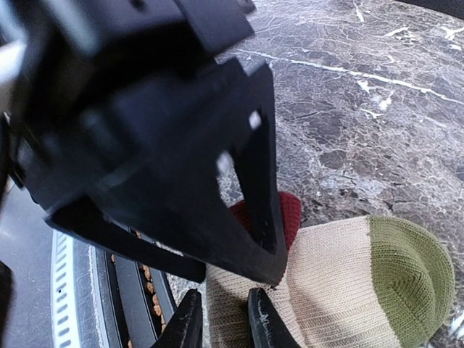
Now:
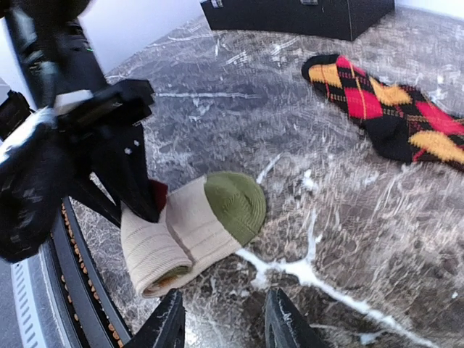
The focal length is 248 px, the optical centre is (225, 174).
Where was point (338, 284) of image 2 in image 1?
out of view
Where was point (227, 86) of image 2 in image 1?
[405, 72]
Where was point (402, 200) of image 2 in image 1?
out of view
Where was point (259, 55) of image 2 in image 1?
[429, 36]
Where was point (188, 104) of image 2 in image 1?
[351, 85]
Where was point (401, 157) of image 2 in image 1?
out of view
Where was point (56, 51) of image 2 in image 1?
moved
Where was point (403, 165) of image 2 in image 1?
out of view
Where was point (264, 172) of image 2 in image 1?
out of view
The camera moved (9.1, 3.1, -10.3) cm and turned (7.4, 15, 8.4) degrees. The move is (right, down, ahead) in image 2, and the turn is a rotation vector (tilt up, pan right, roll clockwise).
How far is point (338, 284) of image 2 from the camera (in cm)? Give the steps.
Match in image 1: out of view, so can't triangulate
Depth: about 12.5 cm
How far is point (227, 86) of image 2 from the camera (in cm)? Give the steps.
Match in image 1: (405, 72)
Lens distortion: too large to triangulate
Depth: about 30.9 cm
